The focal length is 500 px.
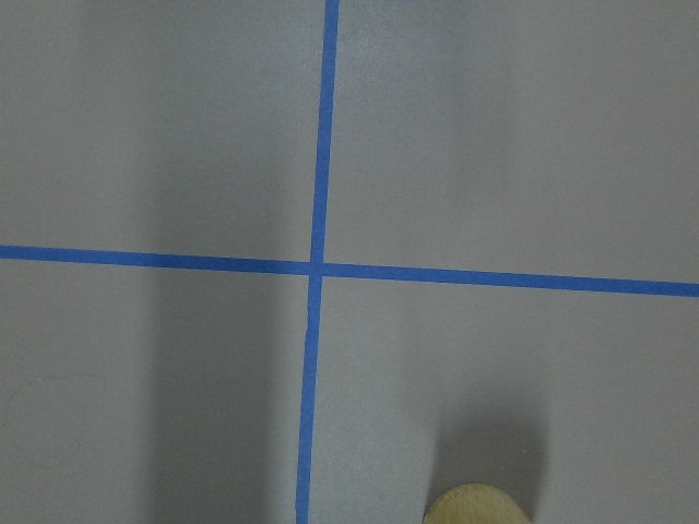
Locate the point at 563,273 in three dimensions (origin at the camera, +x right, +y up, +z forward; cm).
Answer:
(15.7, -1.0, 37.3)

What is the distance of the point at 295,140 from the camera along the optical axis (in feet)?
1.223

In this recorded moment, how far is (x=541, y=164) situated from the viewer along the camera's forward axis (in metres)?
0.371

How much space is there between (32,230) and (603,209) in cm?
42.4

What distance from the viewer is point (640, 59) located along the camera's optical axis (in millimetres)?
369

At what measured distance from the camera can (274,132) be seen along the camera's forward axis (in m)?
0.373

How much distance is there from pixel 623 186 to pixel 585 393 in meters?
0.156

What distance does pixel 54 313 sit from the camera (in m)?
0.378

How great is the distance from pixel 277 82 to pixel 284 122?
3.0 centimetres

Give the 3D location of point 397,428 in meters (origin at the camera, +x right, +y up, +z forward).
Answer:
(0.034, -0.125, 0.376)

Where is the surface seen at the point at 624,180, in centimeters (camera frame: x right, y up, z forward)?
(20.1, 5.9, 37.1)

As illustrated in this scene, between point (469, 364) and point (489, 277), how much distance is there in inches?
2.59

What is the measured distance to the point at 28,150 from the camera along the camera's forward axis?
0.376 m

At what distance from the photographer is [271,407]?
37.7cm

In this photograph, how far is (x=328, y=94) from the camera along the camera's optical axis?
1.220 ft

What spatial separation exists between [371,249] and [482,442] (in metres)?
0.166

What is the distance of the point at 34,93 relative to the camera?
374 mm

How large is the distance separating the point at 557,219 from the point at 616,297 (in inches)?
2.84
